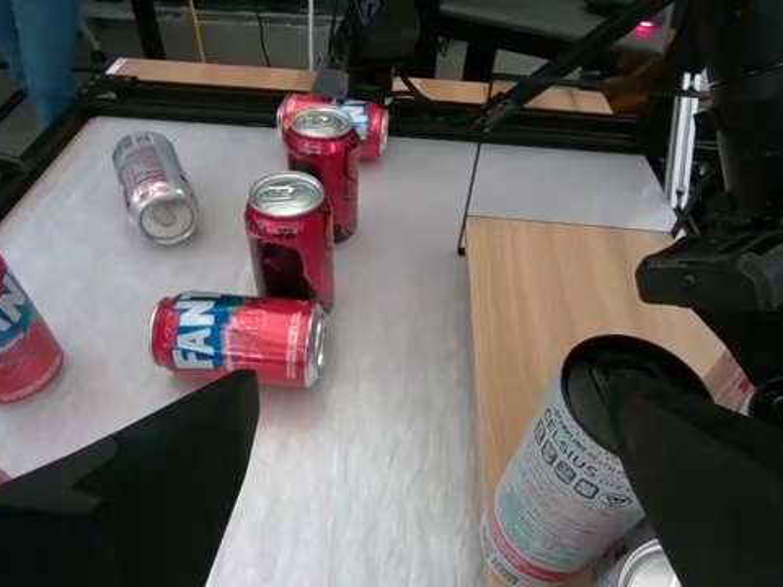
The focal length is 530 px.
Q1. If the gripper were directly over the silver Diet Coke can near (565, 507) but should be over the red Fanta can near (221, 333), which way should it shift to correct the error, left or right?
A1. left

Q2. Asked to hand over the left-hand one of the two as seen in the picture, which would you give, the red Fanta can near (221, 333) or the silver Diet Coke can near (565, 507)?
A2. the red Fanta can

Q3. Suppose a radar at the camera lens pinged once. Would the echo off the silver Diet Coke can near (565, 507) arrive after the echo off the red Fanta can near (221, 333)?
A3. no

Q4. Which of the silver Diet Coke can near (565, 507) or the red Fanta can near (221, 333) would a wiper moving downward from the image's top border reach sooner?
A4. the red Fanta can

